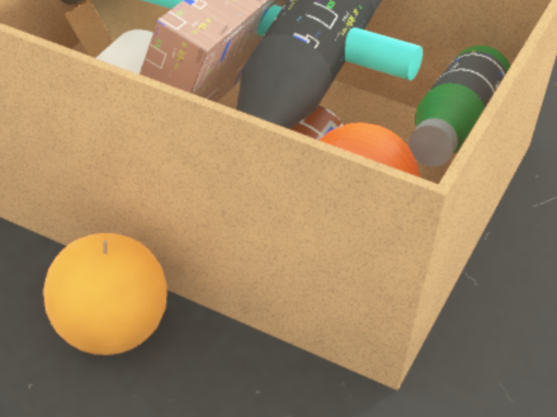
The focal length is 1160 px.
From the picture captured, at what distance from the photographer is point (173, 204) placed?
757 mm

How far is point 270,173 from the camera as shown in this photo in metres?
0.701

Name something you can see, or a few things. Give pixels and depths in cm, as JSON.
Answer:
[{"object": "box", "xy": [222, 22], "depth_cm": 79.3}, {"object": "bottle", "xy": [456, 104], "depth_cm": 80.0}]

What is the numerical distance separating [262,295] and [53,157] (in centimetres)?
17.1

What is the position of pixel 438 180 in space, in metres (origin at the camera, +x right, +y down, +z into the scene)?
(0.126, -0.022, 0.924)

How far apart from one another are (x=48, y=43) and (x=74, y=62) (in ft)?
0.075

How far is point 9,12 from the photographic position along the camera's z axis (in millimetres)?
899

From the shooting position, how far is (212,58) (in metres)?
0.787

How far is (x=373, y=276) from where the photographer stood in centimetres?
71.3

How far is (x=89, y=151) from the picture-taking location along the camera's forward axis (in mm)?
763

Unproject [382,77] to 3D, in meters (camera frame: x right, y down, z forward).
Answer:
(0.089, -0.112, 0.990)

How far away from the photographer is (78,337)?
0.726 m

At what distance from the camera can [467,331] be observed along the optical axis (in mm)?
809

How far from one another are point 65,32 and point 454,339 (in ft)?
1.424
